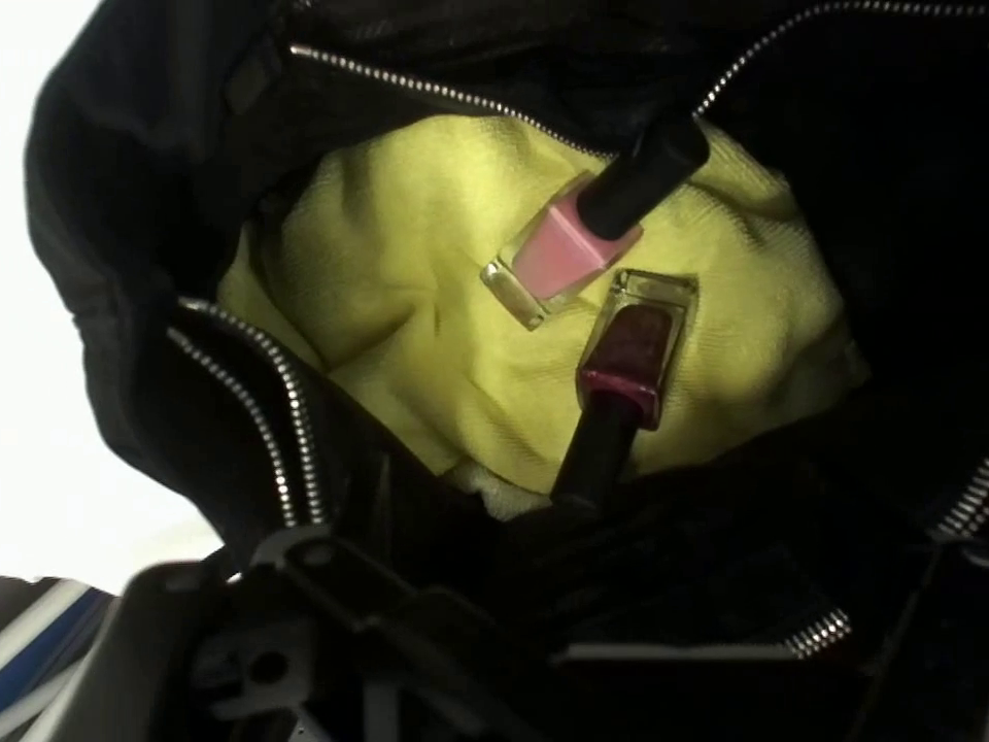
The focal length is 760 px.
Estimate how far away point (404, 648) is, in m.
0.088
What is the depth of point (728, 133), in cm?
23.4
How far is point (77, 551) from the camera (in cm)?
45.3
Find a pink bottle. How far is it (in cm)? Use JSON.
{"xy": [570, 247], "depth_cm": 22.7}
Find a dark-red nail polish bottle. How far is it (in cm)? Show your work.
Pixel: (632, 351)
Endpoints: (576, 375), (660, 401)
Apparent size = √((660 − 576)² + (401 − 375)²) = 88 px
Physical size ≈ 2.6 cm
Depth = focal length × physical size / apparent size = 760 × 2.6 / 88 = 22.5 cm
